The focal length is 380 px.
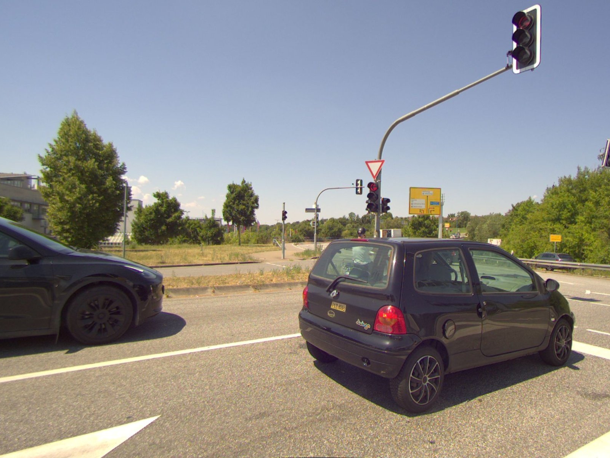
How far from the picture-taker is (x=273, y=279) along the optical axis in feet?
32.3

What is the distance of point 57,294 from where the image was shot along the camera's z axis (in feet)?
14.8

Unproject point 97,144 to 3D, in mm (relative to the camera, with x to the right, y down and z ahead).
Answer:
(-13138, -5128, 24491)

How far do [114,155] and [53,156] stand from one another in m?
3.34

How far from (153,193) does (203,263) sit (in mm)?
29413

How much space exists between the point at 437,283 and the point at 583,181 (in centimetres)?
4549

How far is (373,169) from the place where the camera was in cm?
1465

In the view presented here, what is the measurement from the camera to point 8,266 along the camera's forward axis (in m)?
4.27

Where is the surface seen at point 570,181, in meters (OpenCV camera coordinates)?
(29.15, -4.97, 39.93)

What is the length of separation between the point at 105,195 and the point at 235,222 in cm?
2208

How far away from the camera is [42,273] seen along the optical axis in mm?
4523

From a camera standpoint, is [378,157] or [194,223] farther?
[194,223]

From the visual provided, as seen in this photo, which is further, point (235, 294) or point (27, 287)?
point (235, 294)

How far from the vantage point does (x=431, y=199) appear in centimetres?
4942

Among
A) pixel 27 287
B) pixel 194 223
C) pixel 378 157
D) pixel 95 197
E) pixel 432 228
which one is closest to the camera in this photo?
pixel 27 287

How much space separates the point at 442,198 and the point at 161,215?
3500 centimetres

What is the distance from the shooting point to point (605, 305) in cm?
830

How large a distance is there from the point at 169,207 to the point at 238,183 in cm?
875

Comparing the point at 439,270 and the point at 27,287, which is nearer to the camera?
the point at 439,270

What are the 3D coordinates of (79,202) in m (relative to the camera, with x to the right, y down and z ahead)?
(-13.45, -1.51, 23.08)

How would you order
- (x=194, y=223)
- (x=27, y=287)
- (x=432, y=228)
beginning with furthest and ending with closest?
(x=194, y=223) → (x=432, y=228) → (x=27, y=287)

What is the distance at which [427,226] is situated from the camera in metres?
59.3

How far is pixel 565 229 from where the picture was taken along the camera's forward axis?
1416 inches
